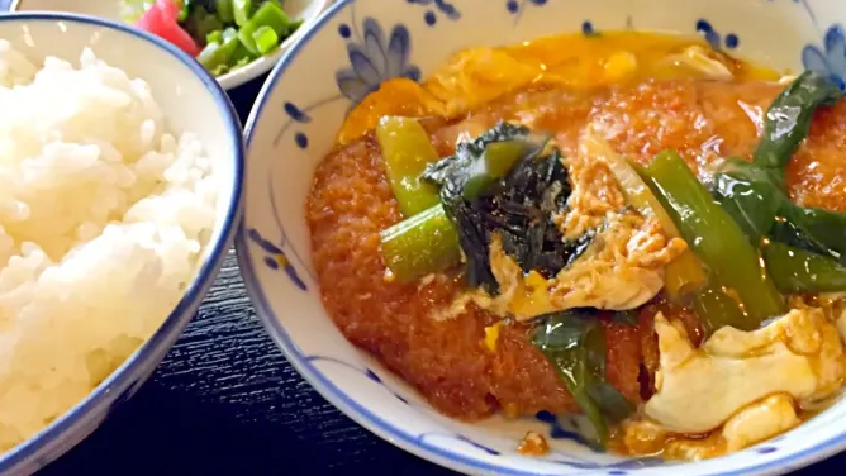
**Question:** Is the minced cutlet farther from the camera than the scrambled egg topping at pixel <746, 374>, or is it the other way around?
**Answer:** The minced cutlet.

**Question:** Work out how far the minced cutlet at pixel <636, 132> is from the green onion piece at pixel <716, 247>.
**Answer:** 1.8 inches.

